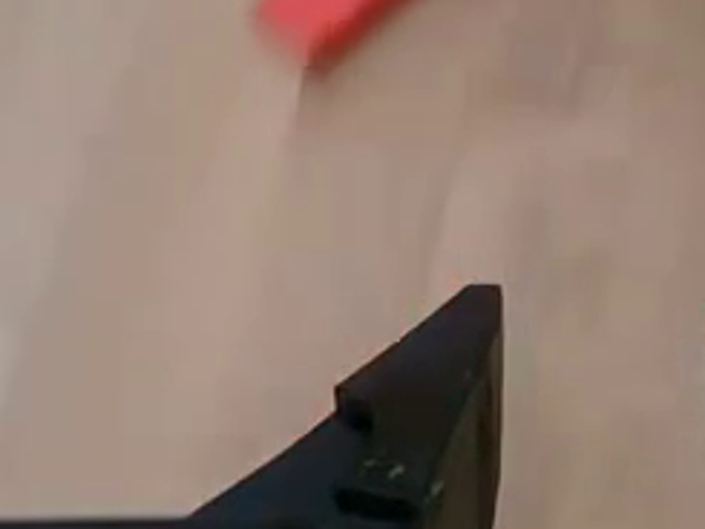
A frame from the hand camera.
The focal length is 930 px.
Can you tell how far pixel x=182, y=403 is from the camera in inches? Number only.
10.0

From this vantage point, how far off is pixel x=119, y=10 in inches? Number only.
10.6

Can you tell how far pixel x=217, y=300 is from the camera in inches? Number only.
10.1

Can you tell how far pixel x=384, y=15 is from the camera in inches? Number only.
10.3

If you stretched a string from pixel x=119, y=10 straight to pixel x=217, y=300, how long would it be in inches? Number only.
3.4

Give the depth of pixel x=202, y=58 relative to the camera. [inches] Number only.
10.4

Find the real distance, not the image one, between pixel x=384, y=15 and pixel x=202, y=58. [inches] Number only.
2.0

